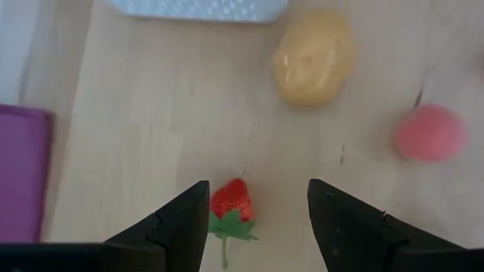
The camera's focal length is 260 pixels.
Operator: Is moving up or moving down in the wrist cam view what aims the gripper at the red strawberry at pixel (231, 198)?
Robot: down
Operator: Find the left/right offset of the red strawberry at pixel (231, 198) relative to the tips of the gripper. (Unit: millimetres) Digits only. Use signs: + is right.
Robot: -9
Operator: how far in front of the tool tip is the red strawberry at pixel (231, 198), along the approach
(Unit: millimetres) Digits only.
Robot: 39
